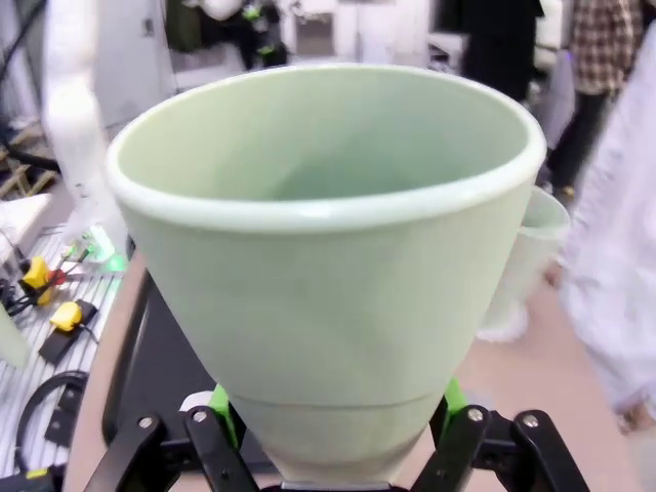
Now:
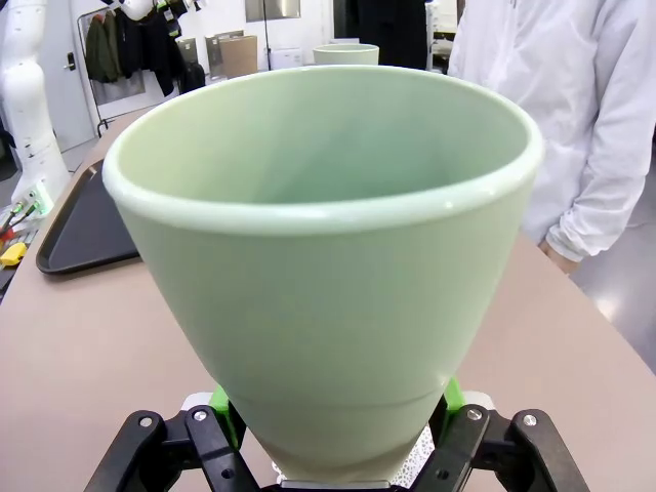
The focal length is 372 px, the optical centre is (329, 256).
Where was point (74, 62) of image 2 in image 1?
[152, 28]
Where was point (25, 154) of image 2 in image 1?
[76, 193]
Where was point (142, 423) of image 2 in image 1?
on the gripper
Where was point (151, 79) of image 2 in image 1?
[232, 52]
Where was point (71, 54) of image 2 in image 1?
[149, 21]
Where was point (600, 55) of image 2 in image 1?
out of view
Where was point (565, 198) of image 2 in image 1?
out of view
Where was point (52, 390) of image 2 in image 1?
out of view
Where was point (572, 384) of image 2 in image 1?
out of view
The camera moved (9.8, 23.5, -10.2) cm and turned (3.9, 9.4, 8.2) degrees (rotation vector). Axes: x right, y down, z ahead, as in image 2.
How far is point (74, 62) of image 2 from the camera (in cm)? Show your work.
Same point in image 1: (152, 28)
Lens distortion: too large to triangulate
Depth by eye ≈ 294.3 cm
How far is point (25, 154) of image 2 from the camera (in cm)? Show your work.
Same point in image 1: (76, 193)
Lens distortion: too large to triangulate
Depth by eye ≈ 64.2 cm
